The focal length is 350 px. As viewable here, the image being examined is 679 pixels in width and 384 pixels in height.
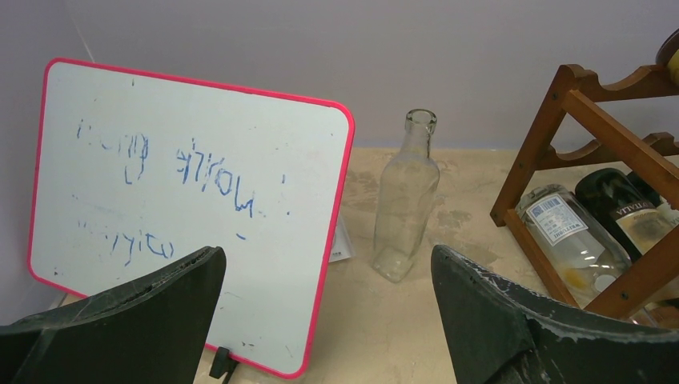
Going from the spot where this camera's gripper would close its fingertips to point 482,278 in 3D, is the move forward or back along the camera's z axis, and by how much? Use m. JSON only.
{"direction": "back", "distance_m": 0.047}

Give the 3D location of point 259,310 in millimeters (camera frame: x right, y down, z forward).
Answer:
(-92, 125, 374)

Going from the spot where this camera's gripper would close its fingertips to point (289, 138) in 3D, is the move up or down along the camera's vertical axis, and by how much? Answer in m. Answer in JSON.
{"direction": "up", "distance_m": 0.084}

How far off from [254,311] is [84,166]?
28.7 centimetres

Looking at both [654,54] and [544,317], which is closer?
[544,317]

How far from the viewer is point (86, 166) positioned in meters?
0.429

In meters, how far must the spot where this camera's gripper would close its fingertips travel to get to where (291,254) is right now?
0.220

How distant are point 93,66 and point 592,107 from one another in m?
0.583

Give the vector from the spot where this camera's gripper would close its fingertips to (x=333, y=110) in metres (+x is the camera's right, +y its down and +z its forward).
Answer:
(-0.003, -0.108, 0.190)

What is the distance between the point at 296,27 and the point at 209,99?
0.828 ft

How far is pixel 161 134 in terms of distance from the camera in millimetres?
395

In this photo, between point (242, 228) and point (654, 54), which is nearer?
point (242, 228)

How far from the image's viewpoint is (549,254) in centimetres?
47.5

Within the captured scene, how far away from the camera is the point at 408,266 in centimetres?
48.7

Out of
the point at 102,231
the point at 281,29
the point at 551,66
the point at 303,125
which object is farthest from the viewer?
the point at 551,66

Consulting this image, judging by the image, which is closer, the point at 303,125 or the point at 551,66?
the point at 303,125

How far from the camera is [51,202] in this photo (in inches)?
17.66

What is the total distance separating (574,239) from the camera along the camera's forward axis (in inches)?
17.84

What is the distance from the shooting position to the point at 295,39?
565mm

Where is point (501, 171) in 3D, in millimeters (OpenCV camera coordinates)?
(306, -46, 668)

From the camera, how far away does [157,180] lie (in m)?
0.401

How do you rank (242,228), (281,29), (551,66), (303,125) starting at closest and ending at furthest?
(303,125), (242,228), (281,29), (551,66)

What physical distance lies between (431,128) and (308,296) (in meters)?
0.209

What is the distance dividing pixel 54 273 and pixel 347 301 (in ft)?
1.296

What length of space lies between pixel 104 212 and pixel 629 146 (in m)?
0.587

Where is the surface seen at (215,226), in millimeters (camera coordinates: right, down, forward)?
(-143, 35, 383)

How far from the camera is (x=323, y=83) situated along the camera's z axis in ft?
2.036
